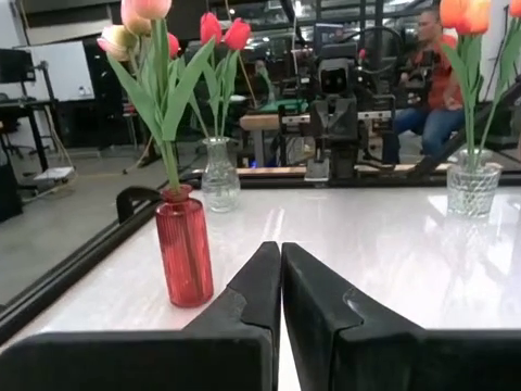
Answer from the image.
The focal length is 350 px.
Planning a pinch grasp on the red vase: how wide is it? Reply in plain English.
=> Looks like 5.2 centimeters.
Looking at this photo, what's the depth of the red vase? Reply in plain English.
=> Its depth is about 38.1 centimeters.
